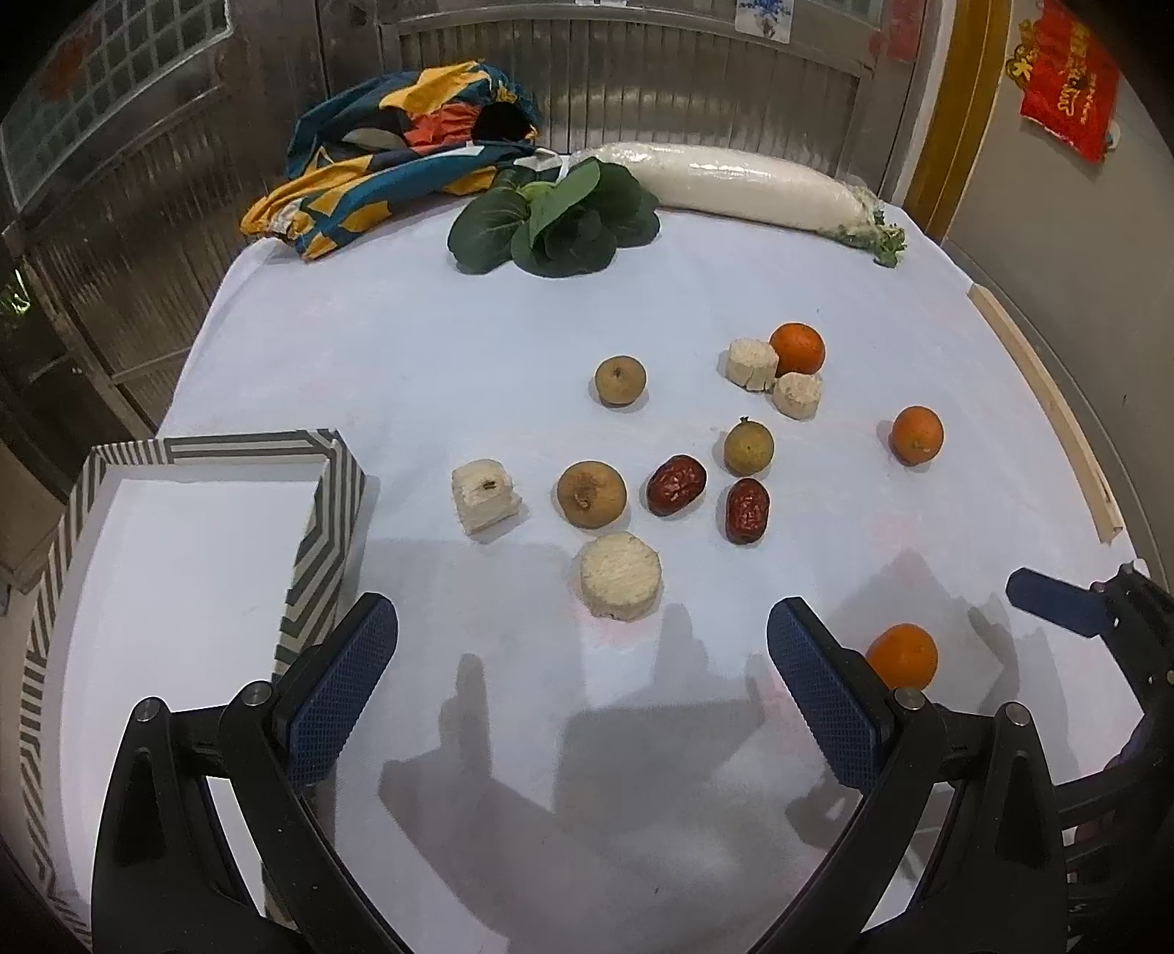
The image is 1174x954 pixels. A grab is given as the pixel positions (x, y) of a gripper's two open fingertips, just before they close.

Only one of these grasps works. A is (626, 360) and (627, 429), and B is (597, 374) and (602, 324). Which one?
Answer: A

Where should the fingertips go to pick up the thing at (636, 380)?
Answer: [[558, 367], [682, 418]]

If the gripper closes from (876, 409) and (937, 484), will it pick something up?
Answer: Yes

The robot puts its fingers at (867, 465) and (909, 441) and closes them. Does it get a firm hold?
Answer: No

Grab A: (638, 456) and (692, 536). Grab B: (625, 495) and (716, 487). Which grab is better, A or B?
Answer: A

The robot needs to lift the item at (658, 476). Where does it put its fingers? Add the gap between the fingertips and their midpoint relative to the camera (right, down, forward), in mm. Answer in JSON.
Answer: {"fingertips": [[641, 459], [705, 524]], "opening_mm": 42, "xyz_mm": [40, 5, 194]}

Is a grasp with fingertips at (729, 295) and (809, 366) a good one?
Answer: No

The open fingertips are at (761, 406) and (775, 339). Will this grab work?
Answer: Yes

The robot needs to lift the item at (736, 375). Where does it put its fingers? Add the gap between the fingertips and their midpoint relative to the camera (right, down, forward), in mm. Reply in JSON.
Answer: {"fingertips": [[712, 344], [836, 406]], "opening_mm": 79, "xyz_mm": [109, -59, 233]}

